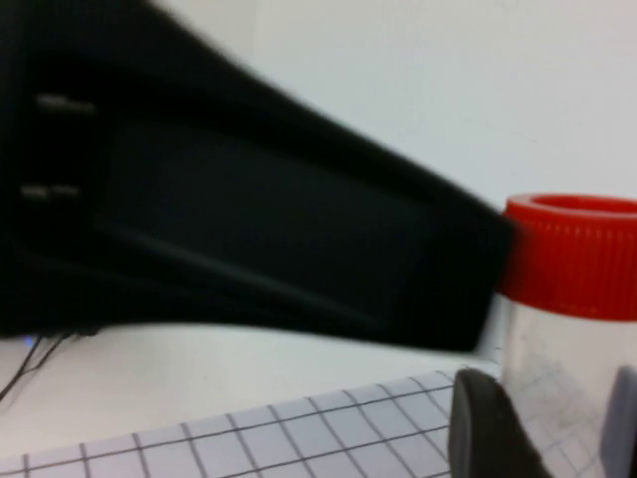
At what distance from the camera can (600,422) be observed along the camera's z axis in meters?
0.108

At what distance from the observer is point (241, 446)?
1.640 feet

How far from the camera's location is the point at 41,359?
0.585 meters

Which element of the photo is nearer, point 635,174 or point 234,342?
point 635,174

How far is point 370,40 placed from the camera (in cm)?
67.4

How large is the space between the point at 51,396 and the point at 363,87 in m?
0.453

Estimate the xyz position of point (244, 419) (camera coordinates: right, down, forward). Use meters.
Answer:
(-0.058, 0.154, 0.532)

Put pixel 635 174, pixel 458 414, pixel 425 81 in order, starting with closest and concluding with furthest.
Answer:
pixel 458 414 < pixel 635 174 < pixel 425 81

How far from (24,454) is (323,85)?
19.72 inches

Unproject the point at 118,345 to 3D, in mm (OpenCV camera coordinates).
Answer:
(-198, 103, 624)

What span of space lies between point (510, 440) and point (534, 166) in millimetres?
507

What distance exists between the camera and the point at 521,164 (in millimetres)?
560

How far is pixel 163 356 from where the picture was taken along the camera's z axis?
2.024ft

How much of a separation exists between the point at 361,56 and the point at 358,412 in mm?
391

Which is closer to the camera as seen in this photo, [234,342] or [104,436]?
[104,436]

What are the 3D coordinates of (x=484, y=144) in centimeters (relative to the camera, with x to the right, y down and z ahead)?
(16.9, -9.8, 58.6)

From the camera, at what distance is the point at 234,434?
51.1cm

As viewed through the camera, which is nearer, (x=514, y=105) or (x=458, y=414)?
(x=458, y=414)

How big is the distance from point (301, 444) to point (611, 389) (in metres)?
0.427

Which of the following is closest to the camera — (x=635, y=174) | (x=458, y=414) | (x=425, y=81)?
(x=458, y=414)

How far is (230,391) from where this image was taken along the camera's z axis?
57.7 cm

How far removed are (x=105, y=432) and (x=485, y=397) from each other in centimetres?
47.3

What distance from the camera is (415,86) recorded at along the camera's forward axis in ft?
2.091
